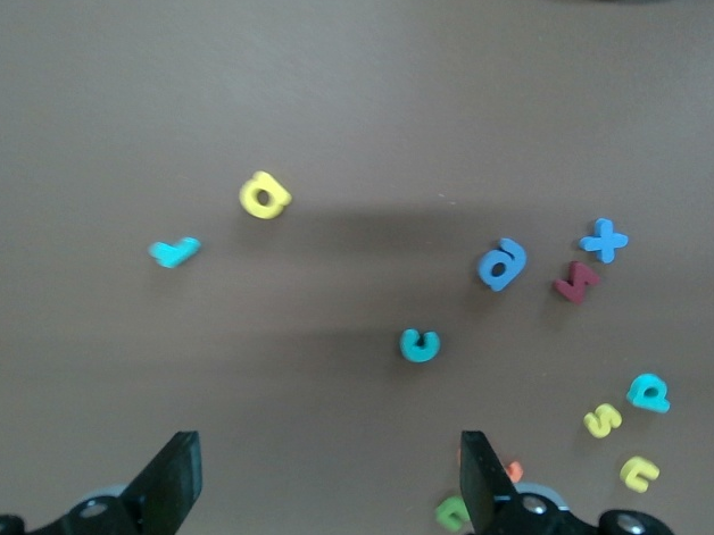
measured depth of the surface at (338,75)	0.265 metres
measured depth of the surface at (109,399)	0.312 metres
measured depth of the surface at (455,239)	0.296 metres
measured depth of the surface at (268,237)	0.289 metres
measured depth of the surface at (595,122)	0.280 metres
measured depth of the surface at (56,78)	0.258 metres
